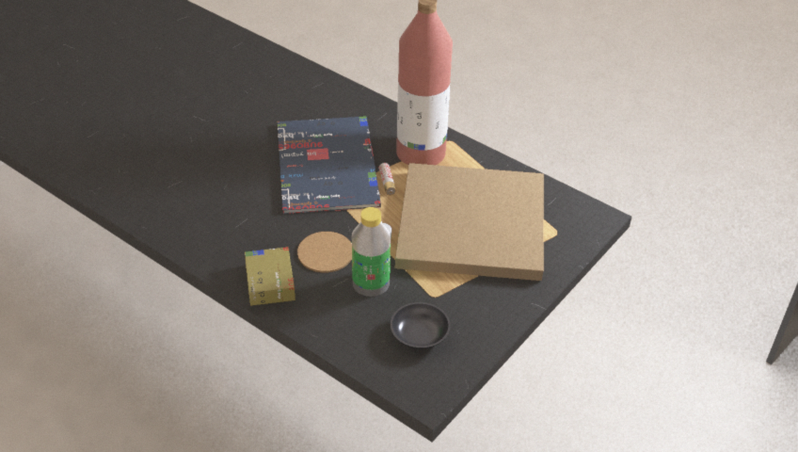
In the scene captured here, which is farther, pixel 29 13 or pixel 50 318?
pixel 50 318

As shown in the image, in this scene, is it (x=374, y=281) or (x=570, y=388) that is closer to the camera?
(x=374, y=281)

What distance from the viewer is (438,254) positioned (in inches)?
65.84

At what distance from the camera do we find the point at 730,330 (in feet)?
7.87

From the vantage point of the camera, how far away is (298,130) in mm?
1917

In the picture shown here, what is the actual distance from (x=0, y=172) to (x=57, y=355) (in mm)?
672

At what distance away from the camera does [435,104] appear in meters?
1.77

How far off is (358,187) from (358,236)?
0.814 feet

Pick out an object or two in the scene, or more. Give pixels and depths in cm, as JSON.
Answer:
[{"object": "bowl", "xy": [420, 325], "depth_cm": 159.1}, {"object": "bottle", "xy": [423, 88], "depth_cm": 174.4}]

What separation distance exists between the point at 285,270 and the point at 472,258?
29.4 cm

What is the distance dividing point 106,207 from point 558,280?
2.487 feet

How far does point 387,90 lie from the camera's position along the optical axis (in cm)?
303.5

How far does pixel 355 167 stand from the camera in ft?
6.05

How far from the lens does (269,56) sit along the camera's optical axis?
6.906ft

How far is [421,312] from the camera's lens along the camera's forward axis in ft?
5.25

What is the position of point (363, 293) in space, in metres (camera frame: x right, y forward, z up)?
(-0.055, 1.636, -0.104)

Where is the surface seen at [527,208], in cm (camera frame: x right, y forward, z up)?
(21.3, 175.5, 2.9)
